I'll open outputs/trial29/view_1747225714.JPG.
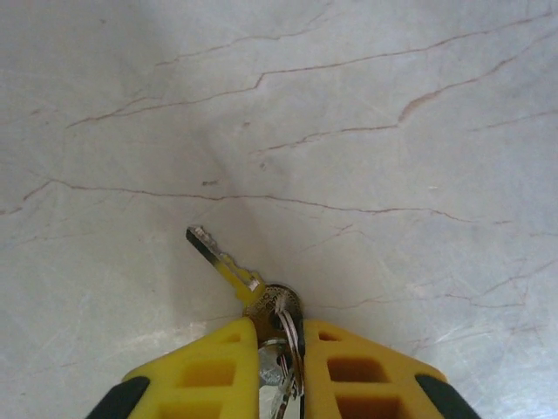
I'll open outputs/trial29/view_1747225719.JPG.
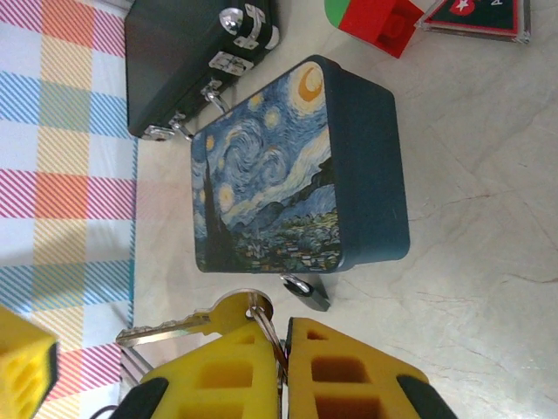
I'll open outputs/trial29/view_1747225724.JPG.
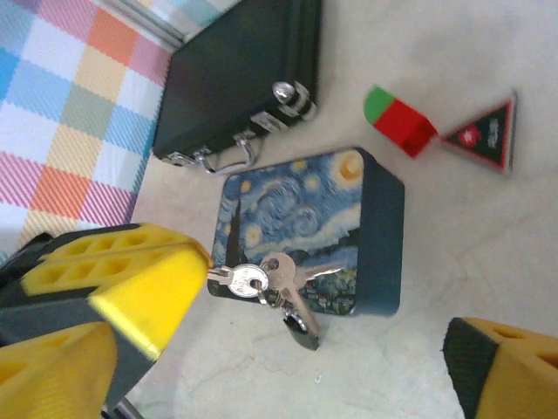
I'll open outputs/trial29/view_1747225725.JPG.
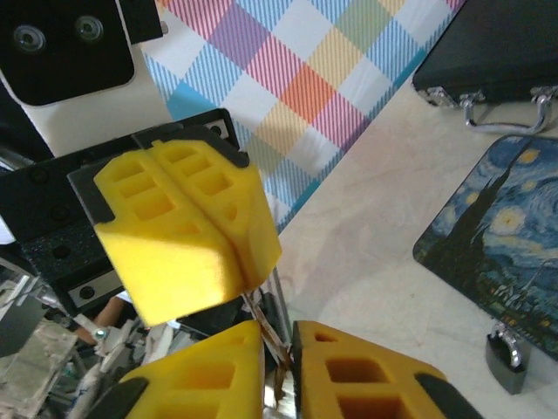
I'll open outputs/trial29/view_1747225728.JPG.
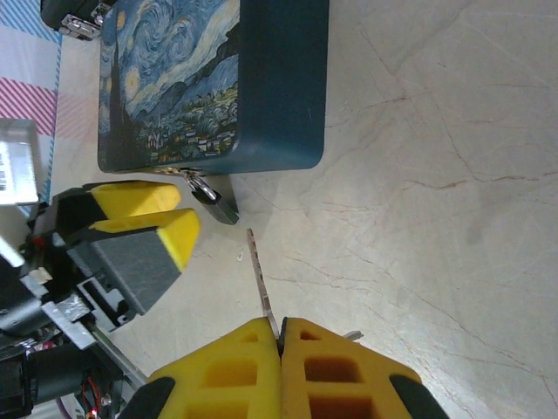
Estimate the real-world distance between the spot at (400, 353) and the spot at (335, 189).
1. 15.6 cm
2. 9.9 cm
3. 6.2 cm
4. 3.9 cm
2
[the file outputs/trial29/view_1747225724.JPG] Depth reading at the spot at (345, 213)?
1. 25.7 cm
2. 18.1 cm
1
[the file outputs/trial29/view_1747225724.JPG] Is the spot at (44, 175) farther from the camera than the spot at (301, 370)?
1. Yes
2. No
1
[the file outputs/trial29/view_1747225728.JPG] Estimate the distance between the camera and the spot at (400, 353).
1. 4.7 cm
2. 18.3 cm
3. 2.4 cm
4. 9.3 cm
2
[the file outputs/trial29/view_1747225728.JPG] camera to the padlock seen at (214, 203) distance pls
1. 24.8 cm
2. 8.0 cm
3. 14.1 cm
1
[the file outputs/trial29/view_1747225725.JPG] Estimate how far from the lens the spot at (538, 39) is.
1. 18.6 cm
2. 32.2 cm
2
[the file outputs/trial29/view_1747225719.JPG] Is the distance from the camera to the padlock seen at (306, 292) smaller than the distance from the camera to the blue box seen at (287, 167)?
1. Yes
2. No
2
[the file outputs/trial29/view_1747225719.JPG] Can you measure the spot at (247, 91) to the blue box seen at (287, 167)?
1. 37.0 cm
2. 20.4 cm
2
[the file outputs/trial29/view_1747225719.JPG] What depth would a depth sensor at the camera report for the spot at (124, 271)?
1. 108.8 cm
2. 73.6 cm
2
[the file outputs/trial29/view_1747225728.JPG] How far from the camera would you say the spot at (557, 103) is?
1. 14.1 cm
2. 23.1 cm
1
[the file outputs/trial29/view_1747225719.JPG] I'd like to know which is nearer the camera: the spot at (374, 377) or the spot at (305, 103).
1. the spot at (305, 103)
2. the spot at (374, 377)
2
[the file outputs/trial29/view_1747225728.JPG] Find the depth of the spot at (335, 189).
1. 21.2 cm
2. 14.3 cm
1
